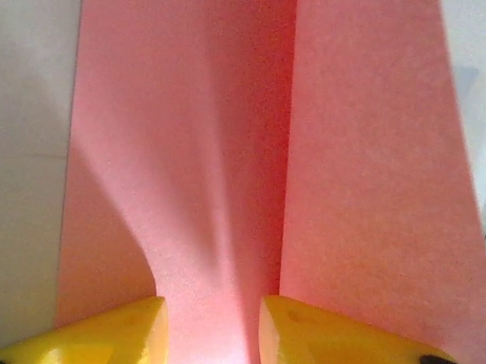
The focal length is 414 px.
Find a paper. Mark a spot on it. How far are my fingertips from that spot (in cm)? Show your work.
Where the fingertips would meet: pixel (210, 316), depth ≈ 9.4 cm
Paper: pixel (361, 122), depth ≈ 8.1 cm
Forward = object depth - fingertip depth = 8.1 - 9.4 = -1.3 cm
Right of the fingertips ≈ 2.9 cm
Down from the fingertips ≈ -4.3 cm
Total distance = √(forward² + right² + down²) = √((-1.3)² + 2.9² + (-4.3)²) = 5.3 cm
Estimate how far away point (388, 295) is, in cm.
8.1
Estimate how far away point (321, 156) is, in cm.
9.0
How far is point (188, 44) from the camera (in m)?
0.071
